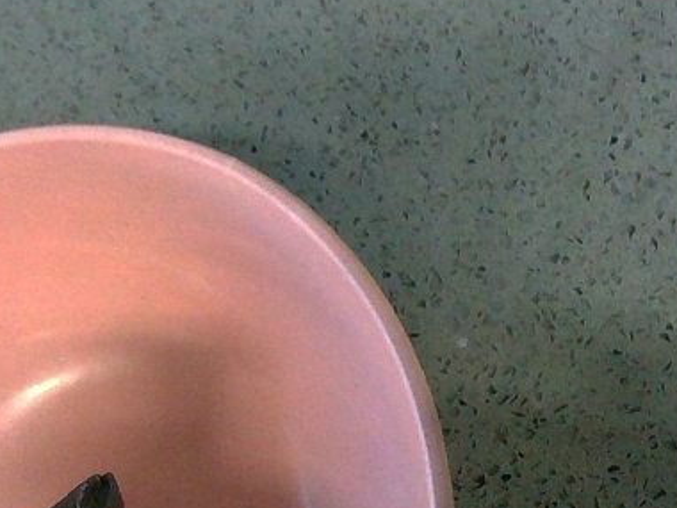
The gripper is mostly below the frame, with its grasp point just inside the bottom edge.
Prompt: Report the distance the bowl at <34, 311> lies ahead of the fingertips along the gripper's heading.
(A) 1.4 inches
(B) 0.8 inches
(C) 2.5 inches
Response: C

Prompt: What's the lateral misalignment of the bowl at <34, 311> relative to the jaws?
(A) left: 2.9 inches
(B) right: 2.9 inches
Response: A

